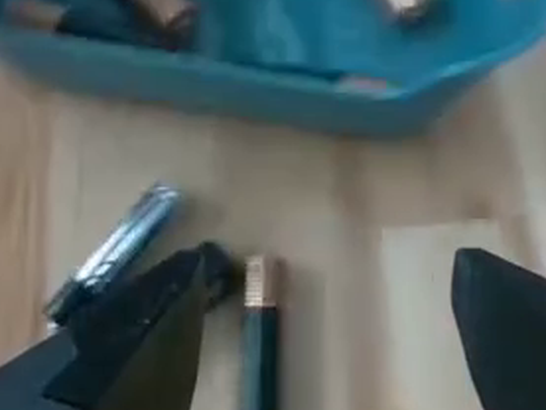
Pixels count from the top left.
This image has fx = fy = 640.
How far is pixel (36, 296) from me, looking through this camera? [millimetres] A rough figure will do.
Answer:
167
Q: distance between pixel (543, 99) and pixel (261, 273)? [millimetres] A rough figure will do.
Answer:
103
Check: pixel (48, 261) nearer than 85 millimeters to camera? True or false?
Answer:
false
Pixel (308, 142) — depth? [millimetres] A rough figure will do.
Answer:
185
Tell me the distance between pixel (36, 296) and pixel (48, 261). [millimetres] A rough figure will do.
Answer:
10
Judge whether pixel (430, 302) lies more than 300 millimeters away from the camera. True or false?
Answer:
false
